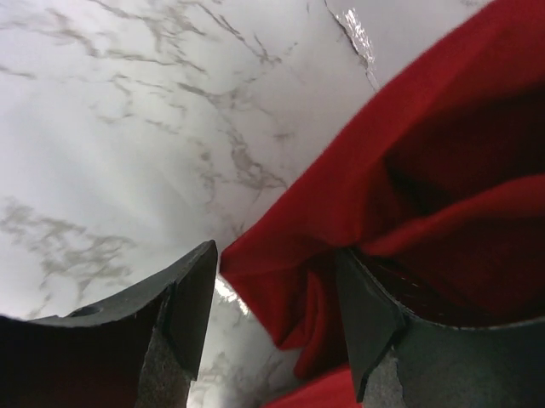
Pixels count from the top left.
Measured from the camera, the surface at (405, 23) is 6.2 inches away.
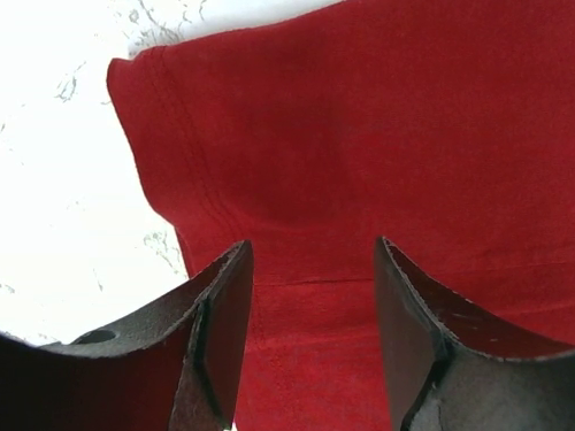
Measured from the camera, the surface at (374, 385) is 8.1 inches away.
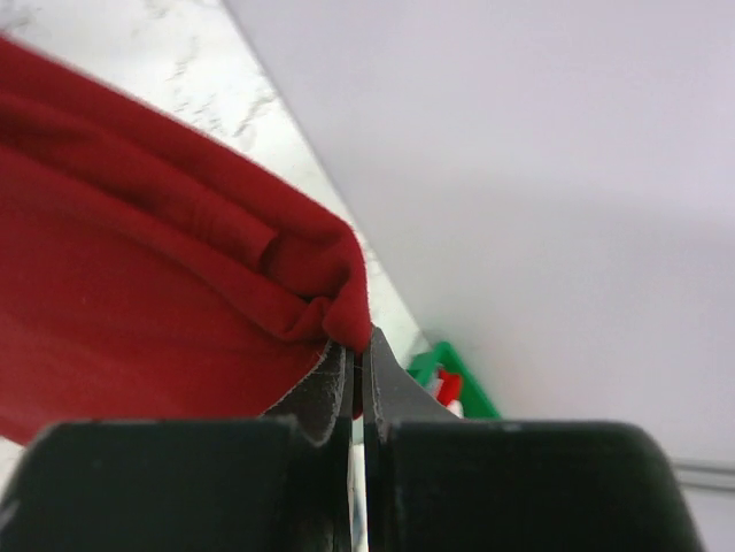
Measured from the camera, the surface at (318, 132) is 24.8 inches away.
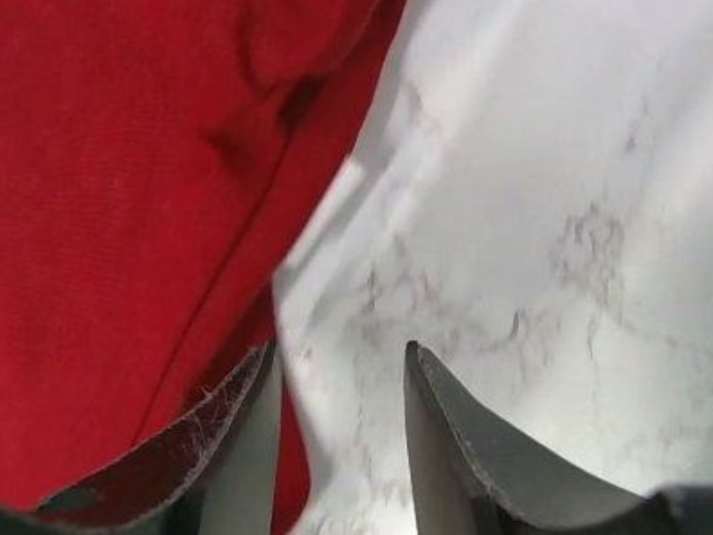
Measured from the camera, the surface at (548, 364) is 6.8 inches away.
